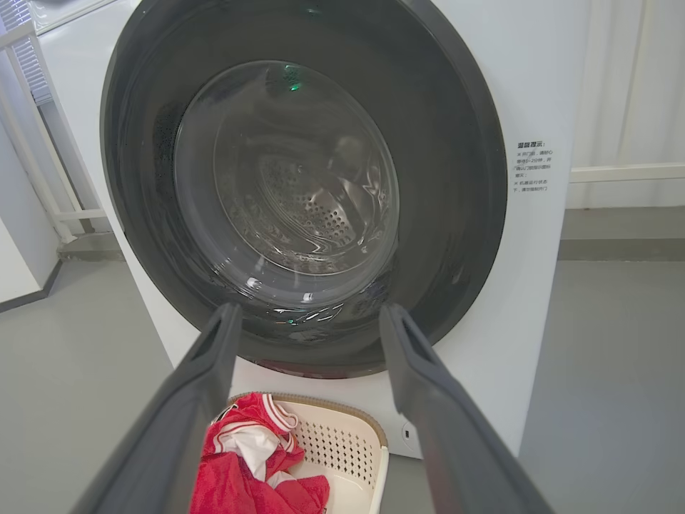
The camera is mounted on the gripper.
Depth of the door at (450, 178) from the viewer? Roughly is fine.
311 mm

Could you check if the point at (237, 174) is closer to the camera than 300 mm?
No

What's the range from the camera to the point at (68, 171)? Roughly is fine.
1483 mm

From the camera's point of view, is the point at (210, 66) or the point at (23, 264) farther away?
The point at (23, 264)

